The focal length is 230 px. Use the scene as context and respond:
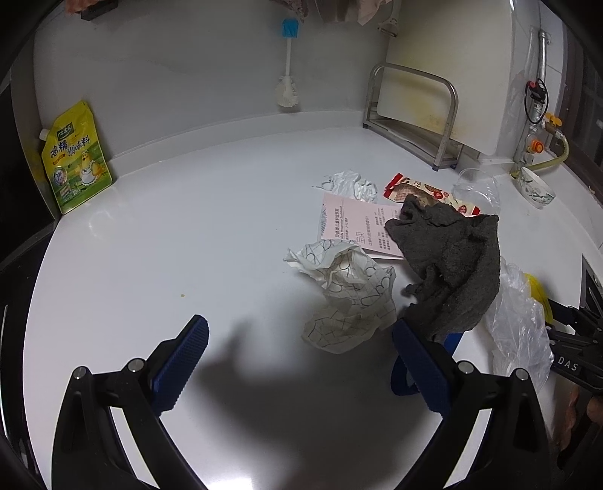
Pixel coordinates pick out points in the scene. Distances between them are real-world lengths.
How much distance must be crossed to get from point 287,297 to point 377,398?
0.323 ft

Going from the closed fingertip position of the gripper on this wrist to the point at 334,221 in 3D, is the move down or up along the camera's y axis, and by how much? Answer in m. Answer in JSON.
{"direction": "up", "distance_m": 0.059}

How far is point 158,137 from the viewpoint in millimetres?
312

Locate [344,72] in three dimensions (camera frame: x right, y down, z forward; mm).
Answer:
(87, -371, 361)

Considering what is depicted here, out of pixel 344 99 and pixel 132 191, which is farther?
pixel 344 99

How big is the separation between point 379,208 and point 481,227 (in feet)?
0.323

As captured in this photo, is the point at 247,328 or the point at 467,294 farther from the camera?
the point at 247,328

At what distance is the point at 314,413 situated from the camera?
0.384 ft

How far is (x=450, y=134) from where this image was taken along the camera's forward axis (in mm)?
292

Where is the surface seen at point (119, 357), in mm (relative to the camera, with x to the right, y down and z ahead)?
(-142, 81, 125)

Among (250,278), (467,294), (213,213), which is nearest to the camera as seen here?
(467,294)

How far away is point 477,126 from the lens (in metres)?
0.243

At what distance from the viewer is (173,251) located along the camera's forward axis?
19.9cm

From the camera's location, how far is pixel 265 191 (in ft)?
0.874

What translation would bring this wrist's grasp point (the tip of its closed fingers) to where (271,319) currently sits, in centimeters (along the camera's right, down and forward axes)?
(-2.1, 1.3, 3.0)

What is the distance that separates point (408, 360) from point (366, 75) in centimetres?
53.2

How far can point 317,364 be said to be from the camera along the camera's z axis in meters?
0.139

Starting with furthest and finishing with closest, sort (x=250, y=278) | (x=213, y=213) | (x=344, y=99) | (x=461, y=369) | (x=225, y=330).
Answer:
1. (x=344, y=99)
2. (x=213, y=213)
3. (x=250, y=278)
4. (x=225, y=330)
5. (x=461, y=369)

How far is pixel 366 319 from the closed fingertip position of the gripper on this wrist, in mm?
42

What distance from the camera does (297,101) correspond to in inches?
15.06

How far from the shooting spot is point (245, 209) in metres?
0.244

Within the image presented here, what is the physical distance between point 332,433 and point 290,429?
0.025 meters

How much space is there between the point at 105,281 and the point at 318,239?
8.69 inches

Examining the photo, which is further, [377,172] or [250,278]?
[377,172]

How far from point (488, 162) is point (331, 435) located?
20.88 inches

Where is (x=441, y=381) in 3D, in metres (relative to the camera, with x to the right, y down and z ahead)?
(0.049, 0.045, 0.061)

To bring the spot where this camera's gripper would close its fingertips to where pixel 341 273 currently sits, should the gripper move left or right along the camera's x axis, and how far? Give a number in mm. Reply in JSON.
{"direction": "right", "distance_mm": 25}
